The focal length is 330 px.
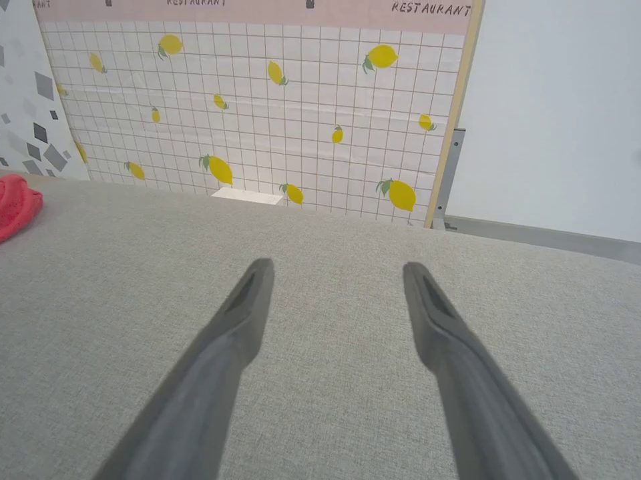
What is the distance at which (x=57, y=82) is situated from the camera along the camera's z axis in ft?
3.59

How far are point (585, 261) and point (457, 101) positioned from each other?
1.773 feet

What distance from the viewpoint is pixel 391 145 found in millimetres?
905

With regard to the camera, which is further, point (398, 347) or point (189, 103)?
point (189, 103)

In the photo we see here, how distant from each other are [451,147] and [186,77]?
2.635ft

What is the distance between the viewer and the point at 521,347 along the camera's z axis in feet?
0.93

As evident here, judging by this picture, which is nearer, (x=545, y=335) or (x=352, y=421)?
(x=352, y=421)

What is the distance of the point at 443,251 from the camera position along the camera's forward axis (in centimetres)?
41.3

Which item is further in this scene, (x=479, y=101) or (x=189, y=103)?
(x=189, y=103)

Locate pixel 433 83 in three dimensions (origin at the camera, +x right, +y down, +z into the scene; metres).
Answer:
(0.279, -0.387, 0.805)

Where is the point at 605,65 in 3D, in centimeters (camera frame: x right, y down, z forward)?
(72.2, -44.4, 79.5)

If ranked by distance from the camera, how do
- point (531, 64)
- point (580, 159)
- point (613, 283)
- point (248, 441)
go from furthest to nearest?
1. point (580, 159)
2. point (531, 64)
3. point (613, 283)
4. point (248, 441)

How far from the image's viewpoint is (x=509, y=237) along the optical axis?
1092 millimetres

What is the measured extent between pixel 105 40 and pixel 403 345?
1.22 m

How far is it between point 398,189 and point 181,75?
2.380ft

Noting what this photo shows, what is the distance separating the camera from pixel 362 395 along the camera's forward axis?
0.24 meters

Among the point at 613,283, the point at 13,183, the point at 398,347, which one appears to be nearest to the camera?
the point at 398,347

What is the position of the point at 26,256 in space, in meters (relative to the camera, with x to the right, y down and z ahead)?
(-0.336, 0.019, 0.371)

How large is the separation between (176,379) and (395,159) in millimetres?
926

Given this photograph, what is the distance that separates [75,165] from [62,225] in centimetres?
106.1

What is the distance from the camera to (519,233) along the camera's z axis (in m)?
1.08

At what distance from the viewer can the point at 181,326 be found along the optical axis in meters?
0.29

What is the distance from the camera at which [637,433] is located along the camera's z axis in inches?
8.76
